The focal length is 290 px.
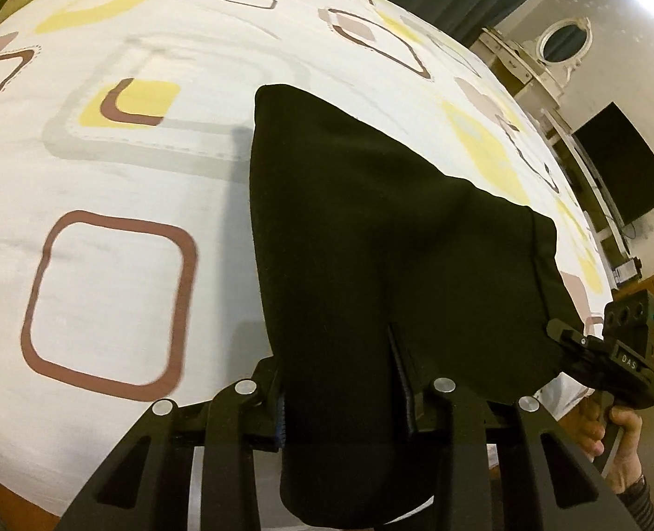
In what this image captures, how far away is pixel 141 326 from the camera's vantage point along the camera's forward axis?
12.0 centimetres

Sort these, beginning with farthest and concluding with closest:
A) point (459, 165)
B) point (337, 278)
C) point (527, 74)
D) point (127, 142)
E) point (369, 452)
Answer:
1. point (527, 74)
2. point (459, 165)
3. point (127, 142)
4. point (337, 278)
5. point (369, 452)

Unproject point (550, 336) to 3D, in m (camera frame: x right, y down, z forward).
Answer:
(0.184, 0.061, 0.178)

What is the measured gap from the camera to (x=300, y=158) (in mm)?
134

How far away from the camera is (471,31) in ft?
6.413

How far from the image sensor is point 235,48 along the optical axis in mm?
252

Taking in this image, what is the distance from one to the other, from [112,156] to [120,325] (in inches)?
4.64

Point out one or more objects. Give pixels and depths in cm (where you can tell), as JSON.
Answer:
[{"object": "dark TV", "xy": [621, 164]}, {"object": "patterned bed sheet", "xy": [110, 173], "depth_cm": 14.1}, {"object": "oval mirror", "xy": [561, 43]}]

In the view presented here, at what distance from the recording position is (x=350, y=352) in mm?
98

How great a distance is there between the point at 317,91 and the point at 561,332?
33.6cm

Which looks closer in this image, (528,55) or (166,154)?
(166,154)

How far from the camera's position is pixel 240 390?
7.6 cm

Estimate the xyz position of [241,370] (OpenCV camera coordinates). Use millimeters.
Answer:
(-44, 53, 133)

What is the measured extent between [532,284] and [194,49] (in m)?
0.425

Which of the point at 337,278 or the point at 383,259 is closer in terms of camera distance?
the point at 337,278

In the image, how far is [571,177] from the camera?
137.6cm

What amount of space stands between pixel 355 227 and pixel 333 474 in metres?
0.102

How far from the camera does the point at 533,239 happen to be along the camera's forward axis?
0.229 m
